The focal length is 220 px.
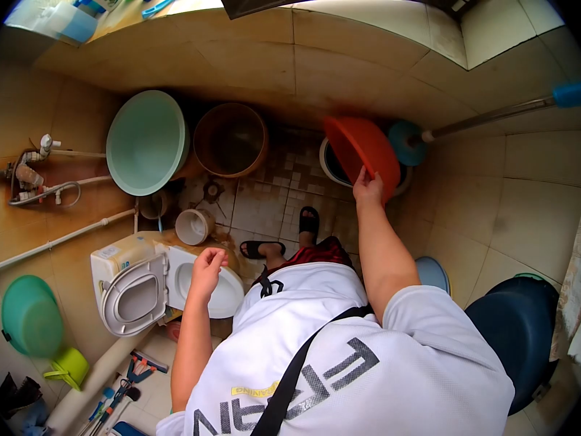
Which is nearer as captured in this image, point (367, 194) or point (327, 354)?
point (327, 354)

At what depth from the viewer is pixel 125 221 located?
996 mm

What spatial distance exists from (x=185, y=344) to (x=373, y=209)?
0.496m

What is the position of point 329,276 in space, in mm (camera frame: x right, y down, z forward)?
(89, 131, 489)

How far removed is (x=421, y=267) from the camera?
714 millimetres

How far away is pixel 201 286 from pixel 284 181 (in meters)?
0.901

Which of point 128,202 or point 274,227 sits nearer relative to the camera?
point 128,202

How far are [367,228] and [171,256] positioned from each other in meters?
0.920

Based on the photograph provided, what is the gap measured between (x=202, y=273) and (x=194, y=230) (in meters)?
0.961

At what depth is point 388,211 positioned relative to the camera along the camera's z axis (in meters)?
1.191

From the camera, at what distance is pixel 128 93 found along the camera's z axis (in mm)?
643

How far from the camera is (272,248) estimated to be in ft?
3.984

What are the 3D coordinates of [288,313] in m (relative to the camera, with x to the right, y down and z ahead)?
(-0.003, 0.135, 0.297)

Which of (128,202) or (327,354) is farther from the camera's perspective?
(128,202)

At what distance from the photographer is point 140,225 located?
3.673 ft

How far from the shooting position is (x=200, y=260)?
0.458 meters

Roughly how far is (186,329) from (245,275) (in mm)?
1006

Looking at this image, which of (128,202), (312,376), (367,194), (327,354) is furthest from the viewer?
(128,202)

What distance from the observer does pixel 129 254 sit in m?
0.777

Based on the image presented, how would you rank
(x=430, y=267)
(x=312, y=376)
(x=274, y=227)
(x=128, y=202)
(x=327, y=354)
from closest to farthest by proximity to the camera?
1. (x=312, y=376)
2. (x=327, y=354)
3. (x=430, y=267)
4. (x=128, y=202)
5. (x=274, y=227)

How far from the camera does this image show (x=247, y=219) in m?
1.300

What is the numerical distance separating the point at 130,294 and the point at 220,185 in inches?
31.75

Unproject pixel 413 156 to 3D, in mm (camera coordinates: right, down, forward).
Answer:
(415, -207, 651)
